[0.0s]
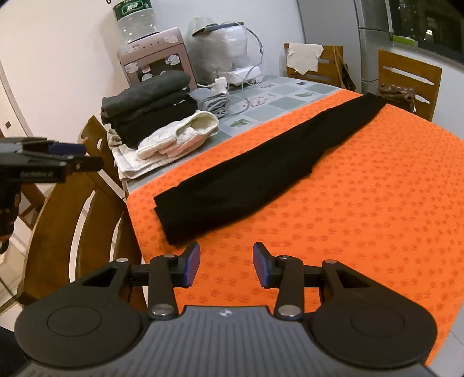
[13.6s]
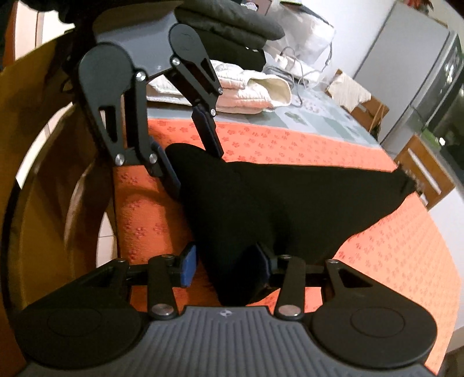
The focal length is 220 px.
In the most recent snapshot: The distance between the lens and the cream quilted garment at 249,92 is 31 cm.
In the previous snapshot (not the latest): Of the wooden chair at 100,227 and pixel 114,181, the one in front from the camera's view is the wooden chair at 100,227.
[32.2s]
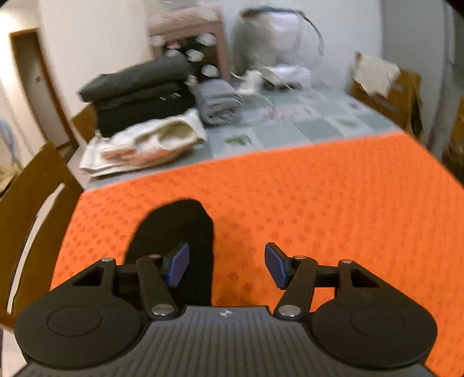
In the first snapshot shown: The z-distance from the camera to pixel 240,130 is 56 cm.
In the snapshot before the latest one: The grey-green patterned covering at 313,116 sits 52 cm from the camera.
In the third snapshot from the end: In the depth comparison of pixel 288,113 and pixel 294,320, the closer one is pixel 294,320.
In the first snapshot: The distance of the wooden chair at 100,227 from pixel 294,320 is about 54 cm.
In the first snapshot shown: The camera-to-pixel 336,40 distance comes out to 104 cm.
